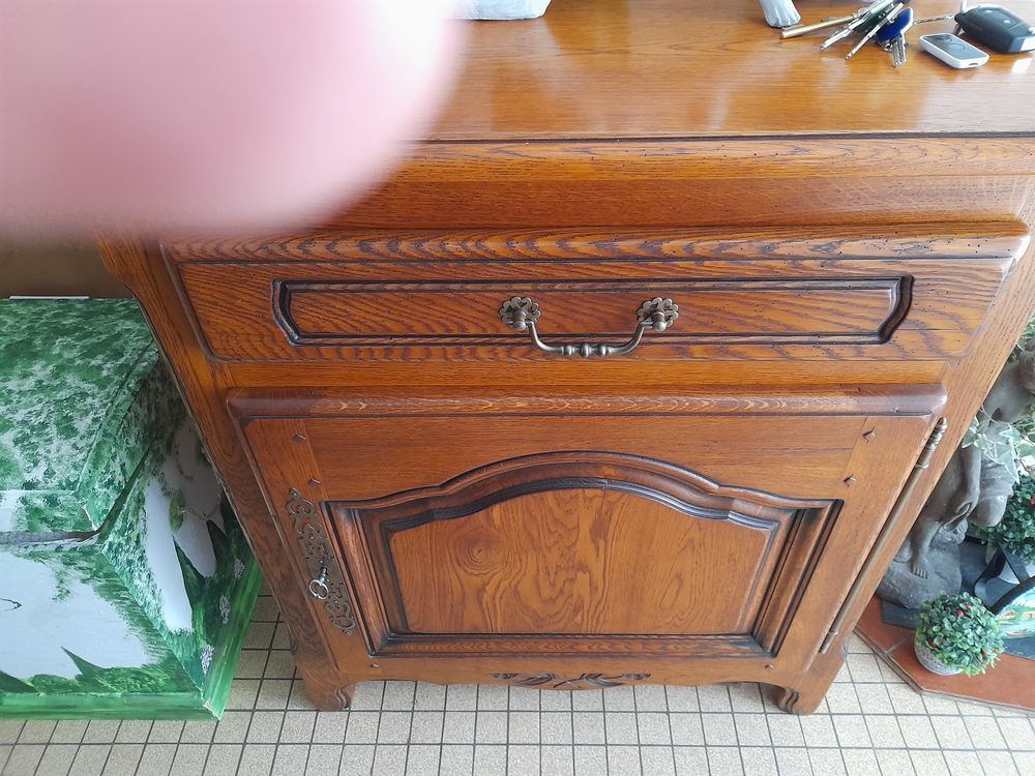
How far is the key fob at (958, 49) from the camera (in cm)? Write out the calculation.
Edges: (924, 34), (979, 67)
True size: about 5.4 cm
Apparent size = sqrt((979 - 924)^2 + (67 - 34)^2) = 64 px
Focal length: about 750 px
Depth = focal length * true size / apparent size = 750 * 5.4 / 64 = 63.3 cm
